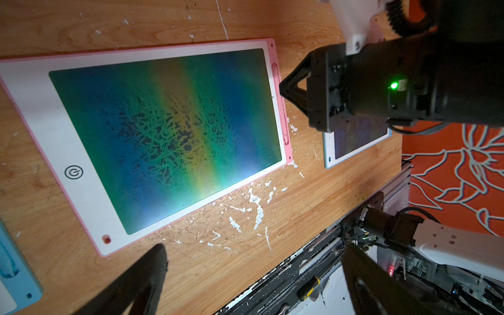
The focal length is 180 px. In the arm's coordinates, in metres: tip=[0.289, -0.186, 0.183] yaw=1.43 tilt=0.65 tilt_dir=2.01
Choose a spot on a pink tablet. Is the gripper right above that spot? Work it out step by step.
Pink tablet: pixel (158, 127)
Going straight down, the gripper lands at: (187, 180)
Offset right in the image: about -0.029 m
Offset up in the image: about 0.064 m
Image right, in the arm's axes = (cos(yaw), sin(yaw)) = (cos(1.43), sin(1.43)) = (0.140, 0.990)
Image up, in the arm's axes = (-sin(yaw), cos(yaw)) = (-0.990, 0.140)
Move = offset right * image right + offset up * image up = -0.029 * (0.140, 0.990) + 0.064 * (-0.990, 0.140) = (-0.067, -0.020) m
Goal = tip + move = (0.289, -0.186) + (-0.067, -0.020) = (0.222, -0.206) m
Distance to move = sqrt((-0.067)^2 + (-0.020)^2) = 0.070 m
Lined up (within 0.02 m)? 0.070 >= 0.02, so no
